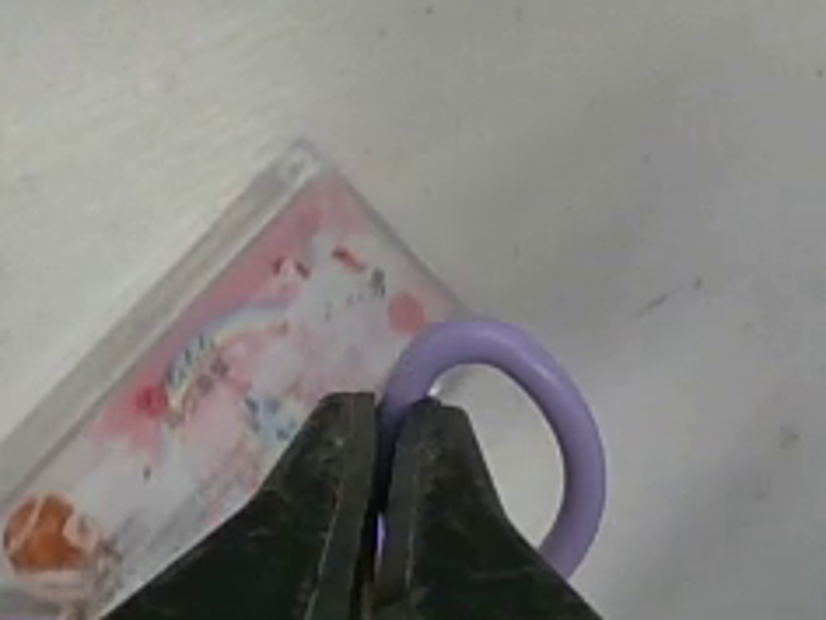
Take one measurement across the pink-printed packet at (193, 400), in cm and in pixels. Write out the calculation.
True size ≈ 10.8 cm
Edge pixels: (12, 574), (381, 221)
Size in pixels = √((381 - 12)² + (574 - 221)²) = 511 px
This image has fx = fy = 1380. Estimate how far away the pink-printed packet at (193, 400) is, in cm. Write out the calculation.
Distance from the camera = focal length · true size / size in pixels = 1380 · 10.8 / 511 = 29.2 cm
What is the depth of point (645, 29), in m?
0.359
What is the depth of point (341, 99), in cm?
32.3
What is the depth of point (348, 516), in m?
0.107
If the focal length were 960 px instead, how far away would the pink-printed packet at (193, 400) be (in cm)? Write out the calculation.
Distance from the camera = focal length · true size / size in pixels = 960 · 10.8 / 511 = 20.3 cm
